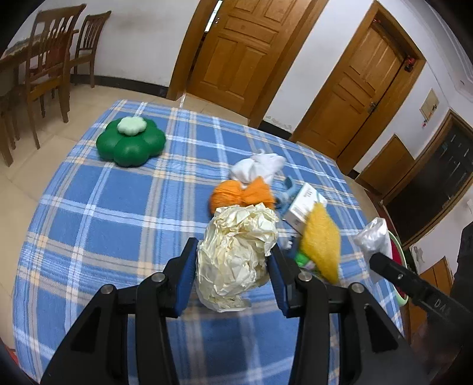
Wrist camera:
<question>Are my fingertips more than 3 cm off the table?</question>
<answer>yes</answer>
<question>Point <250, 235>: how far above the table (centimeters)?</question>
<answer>8.0 cm</answer>
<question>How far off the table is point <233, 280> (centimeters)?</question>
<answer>6.7 cm</answer>
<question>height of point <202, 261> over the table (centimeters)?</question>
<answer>6.4 cm</answer>
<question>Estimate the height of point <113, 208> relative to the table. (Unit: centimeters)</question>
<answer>0.0 cm</answer>
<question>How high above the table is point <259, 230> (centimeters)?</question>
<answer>8.4 cm</answer>
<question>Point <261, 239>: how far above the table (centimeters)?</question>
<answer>8.0 cm</answer>
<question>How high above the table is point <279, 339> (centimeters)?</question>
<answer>0.0 cm</answer>
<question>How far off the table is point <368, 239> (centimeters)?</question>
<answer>8.7 cm</answer>
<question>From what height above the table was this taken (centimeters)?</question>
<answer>15.6 cm</answer>
